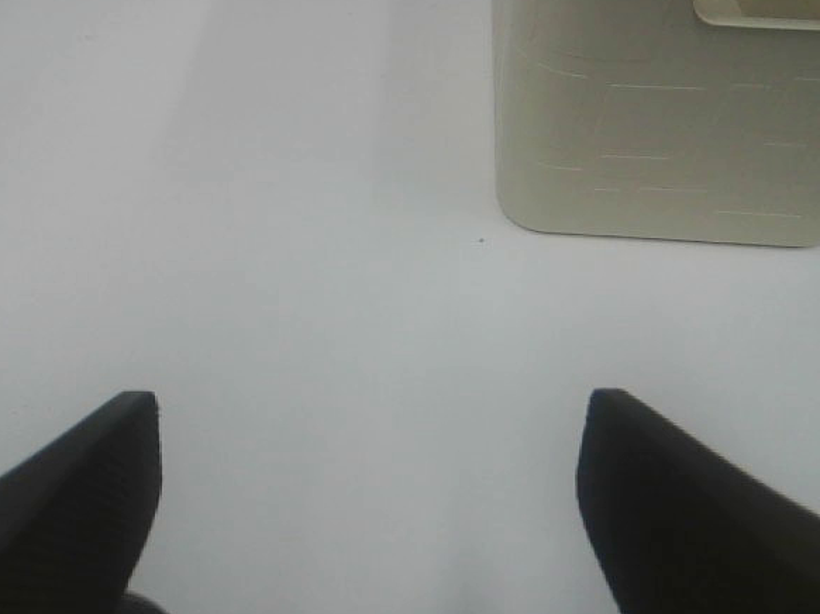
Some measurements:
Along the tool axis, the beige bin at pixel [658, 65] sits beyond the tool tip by 249 millimeters.
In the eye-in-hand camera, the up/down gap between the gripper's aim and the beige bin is 37 millimeters up.
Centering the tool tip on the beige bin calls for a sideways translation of 145 millimeters right.
